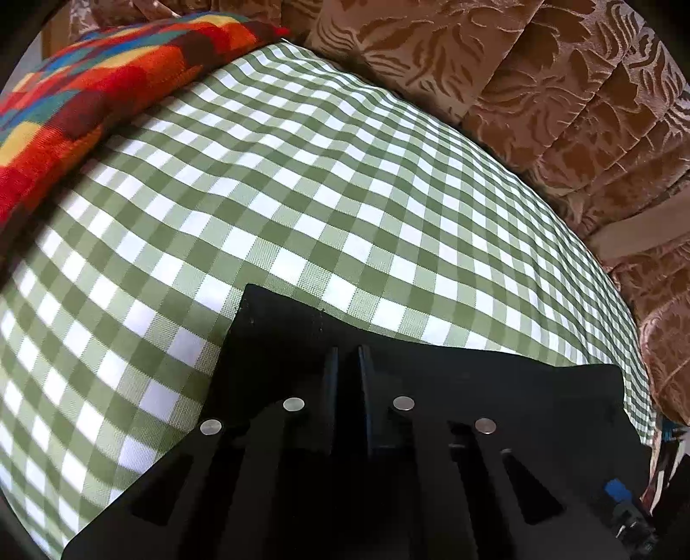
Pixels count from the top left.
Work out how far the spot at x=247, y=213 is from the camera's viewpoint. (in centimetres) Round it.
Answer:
13
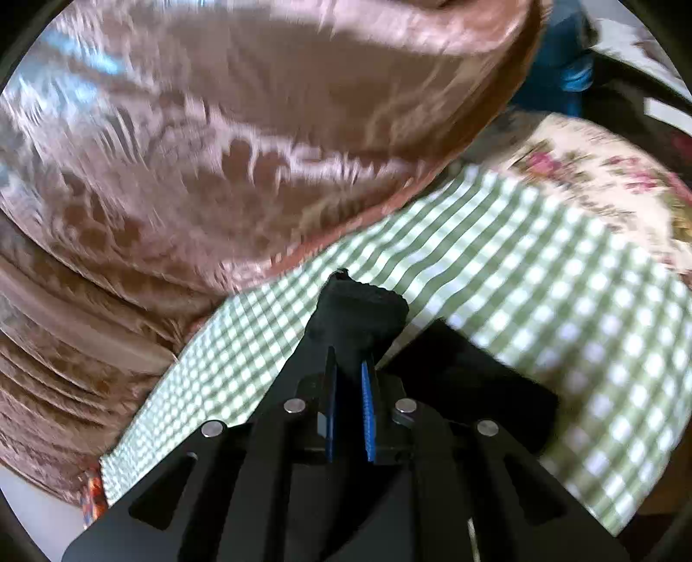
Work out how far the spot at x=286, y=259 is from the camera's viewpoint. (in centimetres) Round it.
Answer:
38
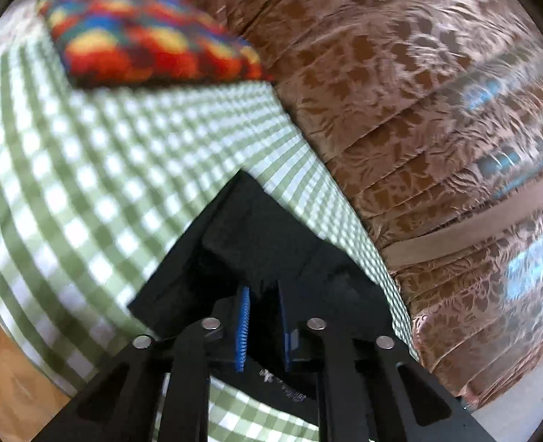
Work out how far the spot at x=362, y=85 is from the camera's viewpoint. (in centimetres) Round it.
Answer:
37
